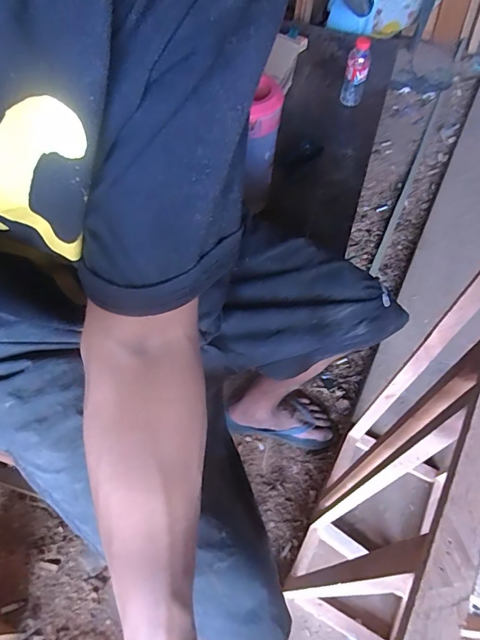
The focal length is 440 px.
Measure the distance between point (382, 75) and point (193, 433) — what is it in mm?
1221

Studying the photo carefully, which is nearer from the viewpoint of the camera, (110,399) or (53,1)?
(53,1)

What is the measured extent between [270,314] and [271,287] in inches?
1.30

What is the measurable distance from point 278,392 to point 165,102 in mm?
702

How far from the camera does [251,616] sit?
40.0cm

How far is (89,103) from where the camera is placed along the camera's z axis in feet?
0.65

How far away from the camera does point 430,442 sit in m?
0.37

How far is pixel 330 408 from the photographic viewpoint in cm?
105.8

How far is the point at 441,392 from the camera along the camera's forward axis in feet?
1.35

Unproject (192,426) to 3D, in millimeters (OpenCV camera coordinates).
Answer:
(-30, 68, 283)

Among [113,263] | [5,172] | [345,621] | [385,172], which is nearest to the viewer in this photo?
[5,172]

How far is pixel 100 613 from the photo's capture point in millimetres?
804

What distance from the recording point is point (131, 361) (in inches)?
10.58

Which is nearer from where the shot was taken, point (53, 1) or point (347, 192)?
point (53, 1)

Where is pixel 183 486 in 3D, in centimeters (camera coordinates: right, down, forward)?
(-3.6, 10.5, 27.8)

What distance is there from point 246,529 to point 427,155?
1.60 m

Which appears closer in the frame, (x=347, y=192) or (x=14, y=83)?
(x=14, y=83)

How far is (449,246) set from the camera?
1.46 metres

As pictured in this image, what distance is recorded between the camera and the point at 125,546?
0.27 metres

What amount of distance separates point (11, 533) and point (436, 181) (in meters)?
1.62

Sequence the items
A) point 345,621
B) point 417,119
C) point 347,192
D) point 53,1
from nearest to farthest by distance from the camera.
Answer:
1. point 53,1
2. point 345,621
3. point 347,192
4. point 417,119

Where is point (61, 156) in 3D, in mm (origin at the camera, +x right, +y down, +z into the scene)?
(-87, -79, 214)

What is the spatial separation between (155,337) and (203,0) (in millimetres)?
173
